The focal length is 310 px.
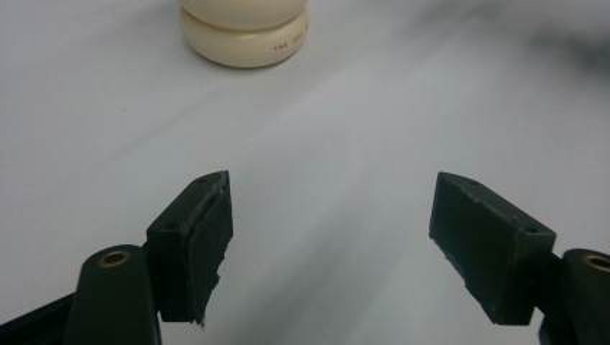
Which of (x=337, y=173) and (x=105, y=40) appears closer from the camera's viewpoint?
(x=337, y=173)

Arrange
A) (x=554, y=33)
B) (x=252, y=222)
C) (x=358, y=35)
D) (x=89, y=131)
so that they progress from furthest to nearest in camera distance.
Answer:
(x=554, y=33), (x=358, y=35), (x=89, y=131), (x=252, y=222)

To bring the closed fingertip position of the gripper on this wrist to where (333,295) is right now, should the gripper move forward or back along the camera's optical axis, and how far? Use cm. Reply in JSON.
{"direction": "forward", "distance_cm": 5.3}

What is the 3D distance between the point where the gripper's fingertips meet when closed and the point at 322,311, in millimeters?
80

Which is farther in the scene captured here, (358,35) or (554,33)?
(554,33)

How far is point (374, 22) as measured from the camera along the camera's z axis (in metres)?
0.30

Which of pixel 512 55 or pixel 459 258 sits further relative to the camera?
pixel 512 55

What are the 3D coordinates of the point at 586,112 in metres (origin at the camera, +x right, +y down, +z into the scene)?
(0.241, -0.051, 0.265)

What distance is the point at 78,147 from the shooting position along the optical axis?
19.7 cm

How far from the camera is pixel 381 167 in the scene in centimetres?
21.3

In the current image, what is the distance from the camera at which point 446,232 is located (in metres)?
0.09

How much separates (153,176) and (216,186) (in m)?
0.12

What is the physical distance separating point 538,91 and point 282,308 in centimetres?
28.4

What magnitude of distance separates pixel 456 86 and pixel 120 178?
26.5 centimetres

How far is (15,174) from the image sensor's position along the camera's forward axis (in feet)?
0.60

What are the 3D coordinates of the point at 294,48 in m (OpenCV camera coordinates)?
(-0.009, -0.099, 0.247)

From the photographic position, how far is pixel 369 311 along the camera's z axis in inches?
6.44

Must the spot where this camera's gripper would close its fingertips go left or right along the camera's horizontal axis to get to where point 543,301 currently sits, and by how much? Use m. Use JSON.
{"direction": "right", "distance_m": 0.043}

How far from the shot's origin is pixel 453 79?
27.0cm

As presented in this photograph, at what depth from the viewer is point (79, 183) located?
0.18 m

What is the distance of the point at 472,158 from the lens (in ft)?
0.74

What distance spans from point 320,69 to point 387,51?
70 millimetres

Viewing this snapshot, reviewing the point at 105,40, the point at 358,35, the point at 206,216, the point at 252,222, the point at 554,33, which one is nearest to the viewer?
the point at 206,216

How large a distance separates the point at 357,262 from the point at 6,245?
0.19m

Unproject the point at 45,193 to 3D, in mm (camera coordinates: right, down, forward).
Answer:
(-150, 12, 179)

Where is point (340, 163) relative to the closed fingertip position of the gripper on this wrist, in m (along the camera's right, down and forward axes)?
(0.014, -0.014, 0.098)

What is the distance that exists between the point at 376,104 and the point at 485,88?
0.10 meters
